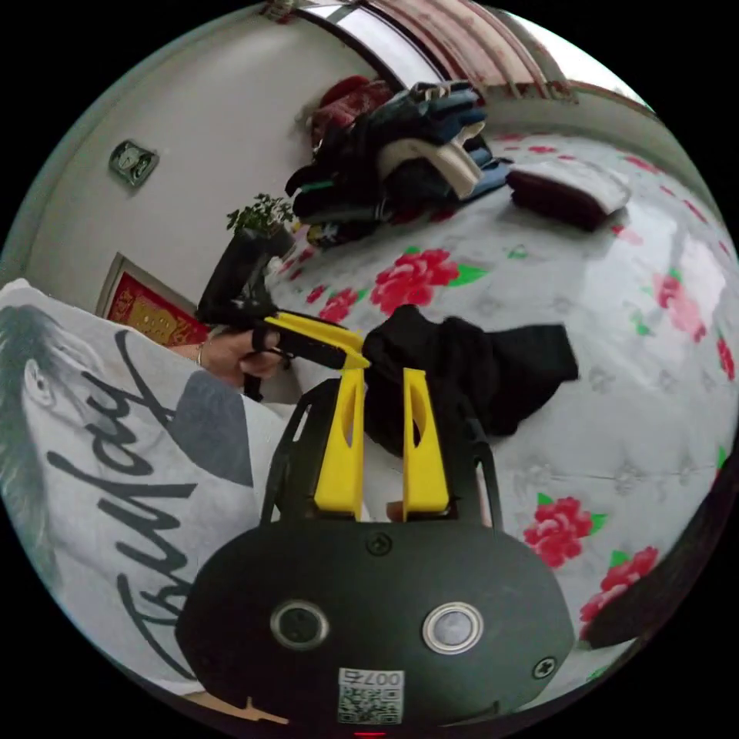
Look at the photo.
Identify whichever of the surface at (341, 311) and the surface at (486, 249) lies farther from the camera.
the surface at (341, 311)
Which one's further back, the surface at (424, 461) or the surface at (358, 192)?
the surface at (358, 192)
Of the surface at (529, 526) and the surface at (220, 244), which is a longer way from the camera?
the surface at (220, 244)
